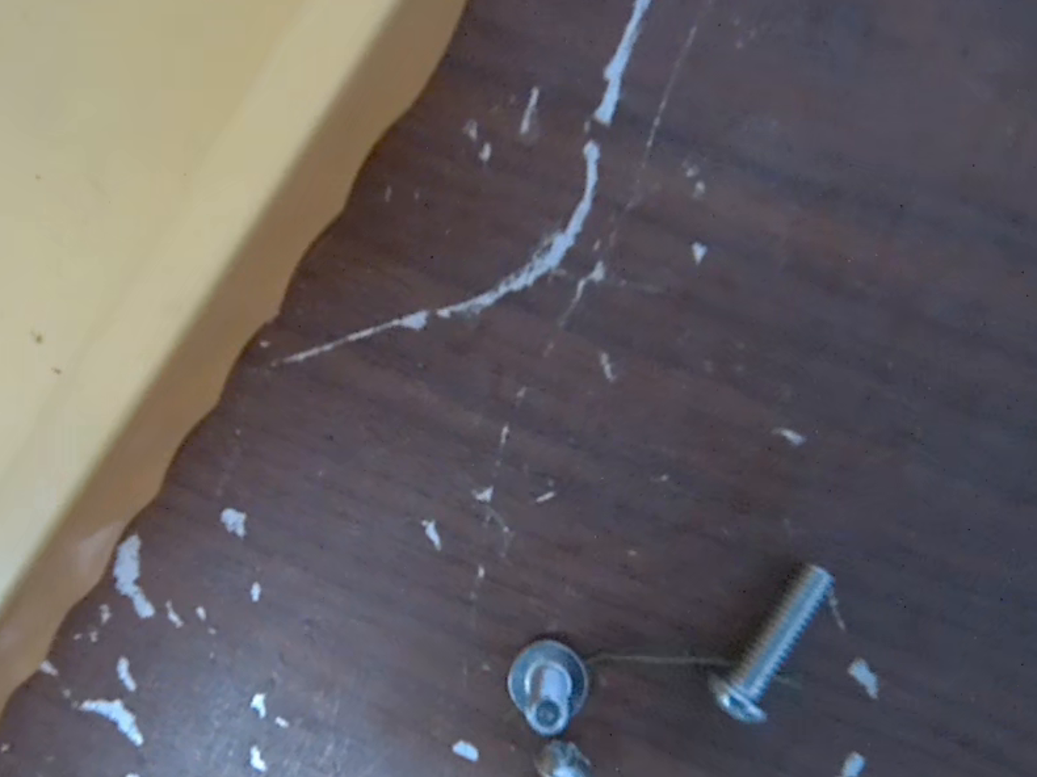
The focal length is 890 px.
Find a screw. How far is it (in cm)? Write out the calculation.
Position in the image: (742, 687)
Edges: (728, 713), (812, 564)
Size in pixels = √((812 − 728)² + (713 − 564)²) = 171 px
Physical size ≈ 2.3 cm
Depth = focal length × physical size / size in pixels = 890 × 2.3 / 171 = 12.0 cm
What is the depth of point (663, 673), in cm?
13.3
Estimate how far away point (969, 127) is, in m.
0.120
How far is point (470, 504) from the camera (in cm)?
13.3
